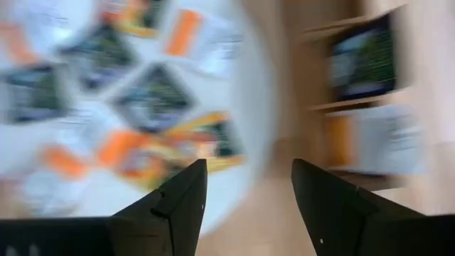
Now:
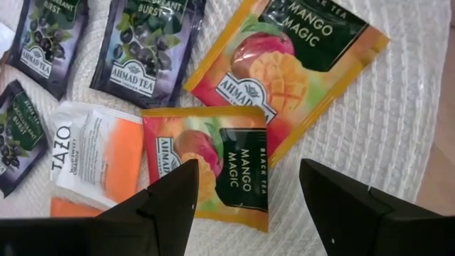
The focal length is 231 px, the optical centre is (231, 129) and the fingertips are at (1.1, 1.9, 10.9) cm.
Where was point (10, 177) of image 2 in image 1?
[29, 113]
